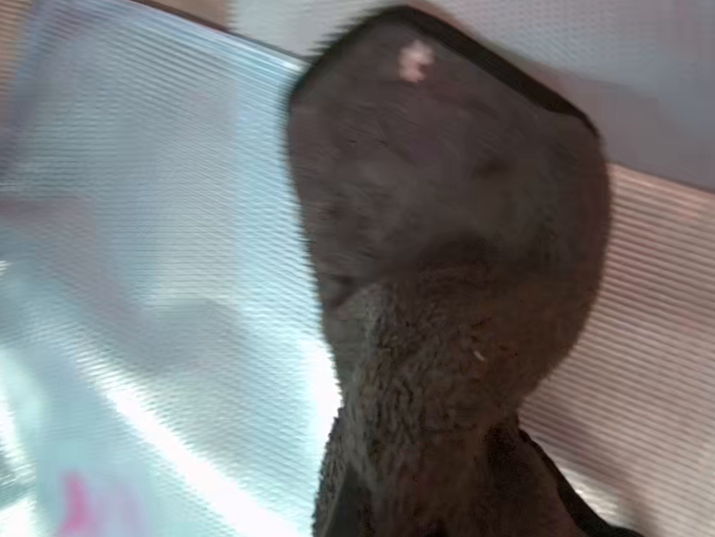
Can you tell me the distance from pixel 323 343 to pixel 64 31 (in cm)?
19.6

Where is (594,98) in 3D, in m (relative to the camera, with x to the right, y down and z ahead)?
(0.093, -0.062, 0.156)

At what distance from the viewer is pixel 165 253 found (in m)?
0.209

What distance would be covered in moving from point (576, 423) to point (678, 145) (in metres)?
0.108

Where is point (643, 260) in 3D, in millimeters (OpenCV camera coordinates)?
(112, -3, 155)

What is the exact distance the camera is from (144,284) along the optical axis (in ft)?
0.699

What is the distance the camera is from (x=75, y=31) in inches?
8.61

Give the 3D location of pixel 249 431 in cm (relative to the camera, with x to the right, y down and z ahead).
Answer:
(-4.9, 7.0, 20.2)

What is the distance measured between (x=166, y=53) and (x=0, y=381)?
0.181 metres

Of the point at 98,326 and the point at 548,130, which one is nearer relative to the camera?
the point at 548,130

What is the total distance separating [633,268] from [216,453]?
0.197 metres

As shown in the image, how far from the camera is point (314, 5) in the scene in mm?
185

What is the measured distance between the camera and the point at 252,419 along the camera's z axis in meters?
0.202

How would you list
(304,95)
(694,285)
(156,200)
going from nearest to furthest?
(694,285) < (304,95) < (156,200)

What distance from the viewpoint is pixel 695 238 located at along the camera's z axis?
5.90 inches

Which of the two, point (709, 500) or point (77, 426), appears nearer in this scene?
point (709, 500)

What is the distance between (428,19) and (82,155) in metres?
0.178

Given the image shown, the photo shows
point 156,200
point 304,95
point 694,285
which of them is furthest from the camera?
point 156,200

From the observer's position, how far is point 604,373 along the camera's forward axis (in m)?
0.161

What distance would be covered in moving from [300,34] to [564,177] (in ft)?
0.418

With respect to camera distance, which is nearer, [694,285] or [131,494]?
[694,285]

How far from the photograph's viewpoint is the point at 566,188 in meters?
0.157

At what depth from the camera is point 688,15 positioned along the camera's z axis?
14.7 centimetres
